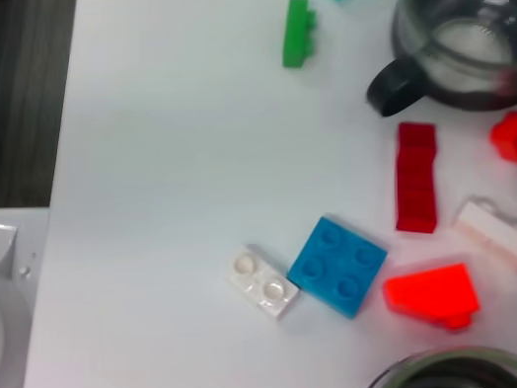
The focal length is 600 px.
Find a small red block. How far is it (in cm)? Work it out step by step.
Position in the image: (440, 295)
Edge pixels: (394, 310), (474, 293)
Span in pixels = sqrt((474 - 394)**2 + (310 - 293)**2) = 82 px
Real span ~ 3.0 cm
Depth = focal length * real span / span in pixels = 600 * 3.0 / 82 = 22.0 cm
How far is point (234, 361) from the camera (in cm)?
24.0
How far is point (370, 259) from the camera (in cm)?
24.0
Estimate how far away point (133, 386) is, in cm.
24.2
